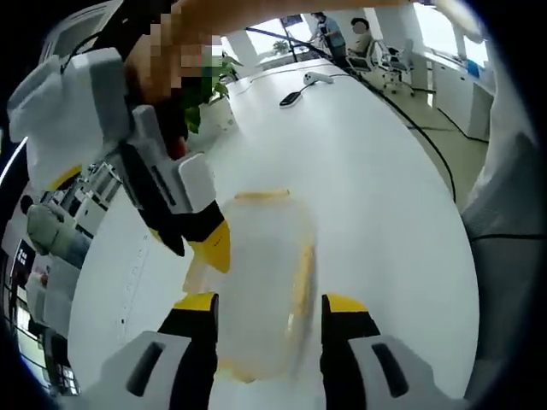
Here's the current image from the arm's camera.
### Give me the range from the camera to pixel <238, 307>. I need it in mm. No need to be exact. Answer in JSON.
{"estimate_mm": 196}

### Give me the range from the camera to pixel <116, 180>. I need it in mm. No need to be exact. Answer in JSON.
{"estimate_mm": 2001}

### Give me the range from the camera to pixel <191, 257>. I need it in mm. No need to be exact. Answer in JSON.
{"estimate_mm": 268}

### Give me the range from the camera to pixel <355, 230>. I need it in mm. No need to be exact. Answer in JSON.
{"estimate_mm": 204}

